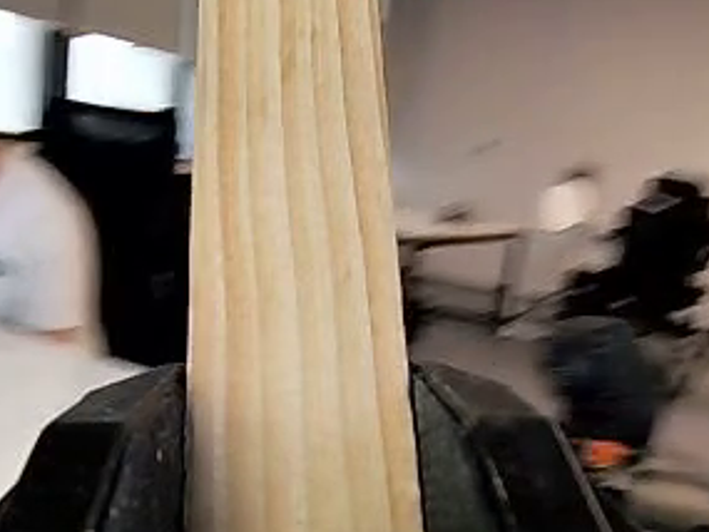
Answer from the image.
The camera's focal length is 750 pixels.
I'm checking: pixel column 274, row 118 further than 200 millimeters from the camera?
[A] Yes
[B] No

[B]

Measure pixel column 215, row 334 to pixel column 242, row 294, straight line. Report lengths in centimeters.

0.7 centimeters

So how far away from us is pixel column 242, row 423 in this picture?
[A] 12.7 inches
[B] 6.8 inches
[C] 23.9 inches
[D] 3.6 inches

[D]

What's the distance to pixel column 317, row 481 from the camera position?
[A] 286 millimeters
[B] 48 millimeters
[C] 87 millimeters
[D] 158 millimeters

[C]

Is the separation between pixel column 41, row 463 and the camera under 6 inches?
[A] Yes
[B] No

[A]

